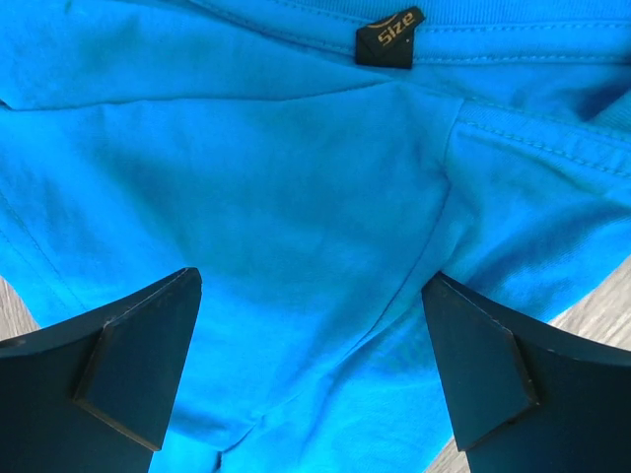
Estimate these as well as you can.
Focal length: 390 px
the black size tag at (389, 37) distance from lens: 117 millimeters
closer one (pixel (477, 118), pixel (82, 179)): Pixel (477, 118)
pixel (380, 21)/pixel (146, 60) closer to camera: Pixel (380, 21)
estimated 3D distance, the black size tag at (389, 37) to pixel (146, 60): 84 millimeters
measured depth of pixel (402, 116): 129 millimeters
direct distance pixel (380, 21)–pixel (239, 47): 46 millimeters
